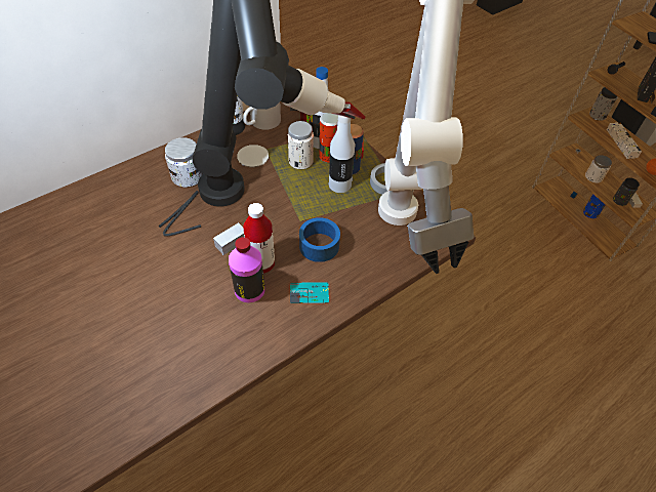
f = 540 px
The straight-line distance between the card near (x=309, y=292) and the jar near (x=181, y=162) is 46 centimeters.
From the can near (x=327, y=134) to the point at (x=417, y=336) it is 107 centimeters.
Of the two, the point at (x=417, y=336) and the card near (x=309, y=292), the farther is the point at (x=417, y=336).
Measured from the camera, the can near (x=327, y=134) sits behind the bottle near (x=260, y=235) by 25 centimeters.
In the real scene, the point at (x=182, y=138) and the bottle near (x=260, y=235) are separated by 40 centimeters, point to point.
